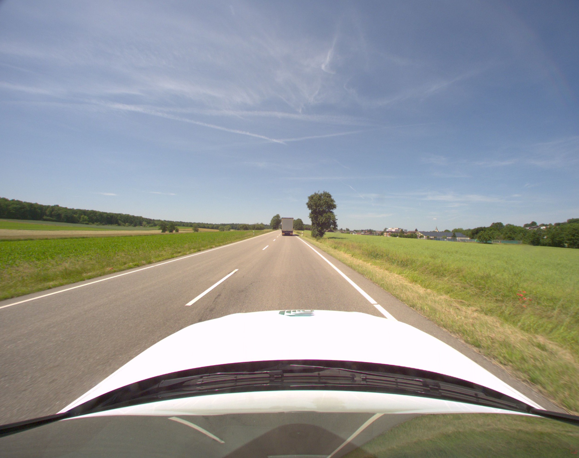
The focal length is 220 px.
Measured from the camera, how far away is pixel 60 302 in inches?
188

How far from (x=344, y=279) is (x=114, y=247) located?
32795 mm

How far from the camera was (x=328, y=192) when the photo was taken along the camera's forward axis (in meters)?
44.5

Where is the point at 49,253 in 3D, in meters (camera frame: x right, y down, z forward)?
(-22.96, 2.43, 20.34)

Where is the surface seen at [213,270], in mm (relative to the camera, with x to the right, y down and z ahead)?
(-3038, 1613, 8198)

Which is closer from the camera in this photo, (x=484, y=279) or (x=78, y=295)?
(x=78, y=295)

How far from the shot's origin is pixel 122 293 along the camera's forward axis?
5322 mm

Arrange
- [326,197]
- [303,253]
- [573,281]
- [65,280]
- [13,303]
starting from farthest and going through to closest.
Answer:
[326,197], [303,253], [573,281], [65,280], [13,303]

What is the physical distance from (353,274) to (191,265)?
6849 mm

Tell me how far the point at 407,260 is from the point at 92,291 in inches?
561

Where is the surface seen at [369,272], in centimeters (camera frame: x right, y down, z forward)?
(255, 149, 728)

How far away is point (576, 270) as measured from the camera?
36.1 ft

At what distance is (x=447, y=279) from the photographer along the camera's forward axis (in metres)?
7.39

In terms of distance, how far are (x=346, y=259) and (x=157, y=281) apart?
25.1ft

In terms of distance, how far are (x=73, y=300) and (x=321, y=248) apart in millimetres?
13982

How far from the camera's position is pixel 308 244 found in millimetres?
21020

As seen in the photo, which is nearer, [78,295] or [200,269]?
[78,295]

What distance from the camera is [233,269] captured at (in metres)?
8.53

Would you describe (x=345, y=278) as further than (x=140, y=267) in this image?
No

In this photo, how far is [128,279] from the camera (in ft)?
22.7

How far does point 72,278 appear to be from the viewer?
6939 millimetres

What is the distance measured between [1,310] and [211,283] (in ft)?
12.9

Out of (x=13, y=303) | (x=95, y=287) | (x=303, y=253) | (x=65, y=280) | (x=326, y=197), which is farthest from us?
(x=326, y=197)
